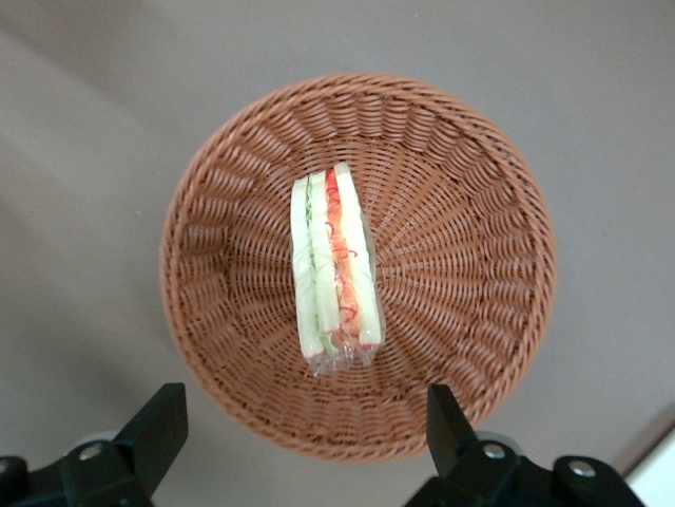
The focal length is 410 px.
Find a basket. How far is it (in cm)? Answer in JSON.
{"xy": [463, 211], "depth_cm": 33.4}
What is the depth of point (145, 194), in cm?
34.8
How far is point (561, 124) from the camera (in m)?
0.338
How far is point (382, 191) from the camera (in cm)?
33.7
